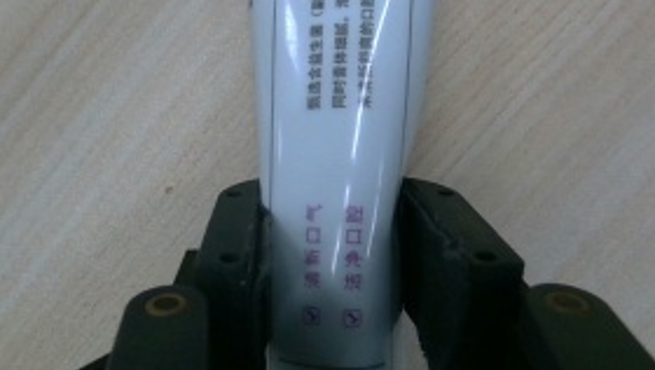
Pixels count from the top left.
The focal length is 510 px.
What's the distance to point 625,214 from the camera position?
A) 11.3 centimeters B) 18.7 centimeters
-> A
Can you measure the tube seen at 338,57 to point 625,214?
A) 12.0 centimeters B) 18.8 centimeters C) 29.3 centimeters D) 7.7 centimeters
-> D
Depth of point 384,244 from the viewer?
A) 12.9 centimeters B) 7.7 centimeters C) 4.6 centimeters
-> B
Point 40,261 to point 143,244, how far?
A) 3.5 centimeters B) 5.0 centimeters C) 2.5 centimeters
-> C
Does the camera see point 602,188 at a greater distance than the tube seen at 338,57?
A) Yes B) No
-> A
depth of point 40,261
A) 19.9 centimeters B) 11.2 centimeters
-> B
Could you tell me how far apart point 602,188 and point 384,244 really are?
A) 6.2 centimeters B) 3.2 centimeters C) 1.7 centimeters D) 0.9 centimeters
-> A
